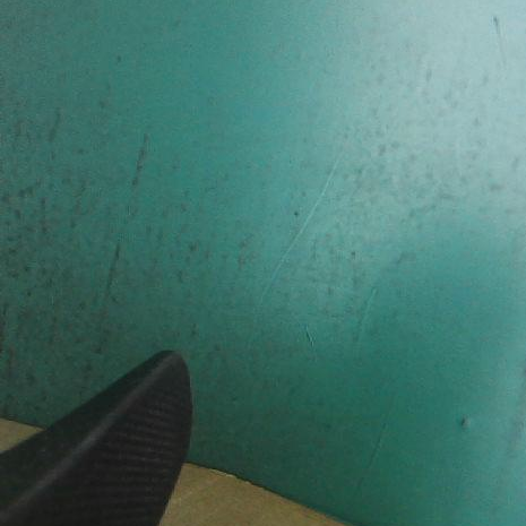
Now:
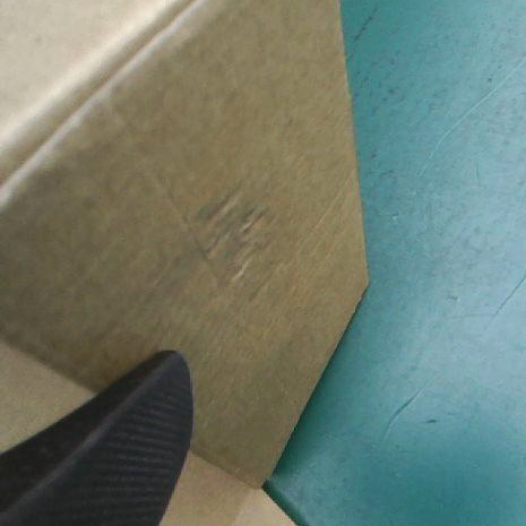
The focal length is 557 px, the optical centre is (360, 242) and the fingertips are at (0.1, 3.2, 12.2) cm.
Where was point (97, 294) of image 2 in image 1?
out of view
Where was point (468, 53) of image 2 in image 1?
[266, 183]
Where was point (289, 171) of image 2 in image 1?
out of view
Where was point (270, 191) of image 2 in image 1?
out of view
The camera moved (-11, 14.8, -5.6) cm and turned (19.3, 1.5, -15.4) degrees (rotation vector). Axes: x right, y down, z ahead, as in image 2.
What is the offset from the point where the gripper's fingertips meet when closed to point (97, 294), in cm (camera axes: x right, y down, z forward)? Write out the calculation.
In image 1: out of view, so can't triangulate
Depth ≈ 9.5 cm
Right of the camera = (x - centre x) * depth / focal length = (97 - 360) * 9.5 / 557 = -4.5 cm
Down from the camera = (y - centre y) * depth / focal length = (294 - 242) * 9.5 / 557 = 0.9 cm
Offset = (right, down, depth) - fingertips = (-4.5, 0.9, 9.5) - (0.1, 3.2, 12.2) = (-4.6, -2.3, -2.7) cm
Between the fingers? no
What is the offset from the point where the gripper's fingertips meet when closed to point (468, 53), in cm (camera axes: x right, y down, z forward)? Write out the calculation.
In image 1: (266, 183)
Lens distortion: small
Without the rotation = (266, 183) rotated by (-19.3, -1.5, 15.4) degrees = (243, 345)
Parallax in y = 345 - 53 = 292 px
Pixels from centre = 345 - 242 = 103 px
Depth = (focal length * move down - pixels from centre * move ahead) / parallax = (557 * 14.8 - 103 * (-5.6)) / 292 = (8243.6 - (-576.8)) / 292 = 8820.4 / 292 = 30.2 cm
Right of the camera = (x - centre x) * depth / focal length = (468 - 360) * 30.2 / 557 = 5.9 cm
Down from the camera = (y - centre y) * depth / focal length = (53 - 242) * 30.2 / 557 = -10.2 cm
Offset = (right, down, depth) - fingertips = (5.9, -10.2, 30.2) - (0.1, 3.2, 12.2) = (5.8, -13.4, 18.0) cm
Between the fingers? no
